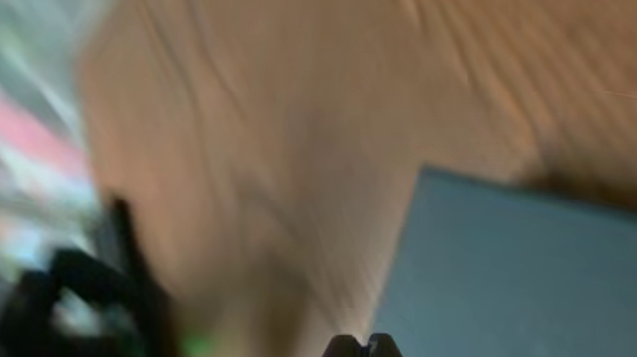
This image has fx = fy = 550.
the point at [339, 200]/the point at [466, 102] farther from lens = the point at [339, 200]
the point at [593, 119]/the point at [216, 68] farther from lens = the point at [216, 68]
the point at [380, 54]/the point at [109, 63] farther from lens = the point at [109, 63]
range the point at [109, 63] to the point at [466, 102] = 58.8 centimetres
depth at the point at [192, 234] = 55.9 centimetres
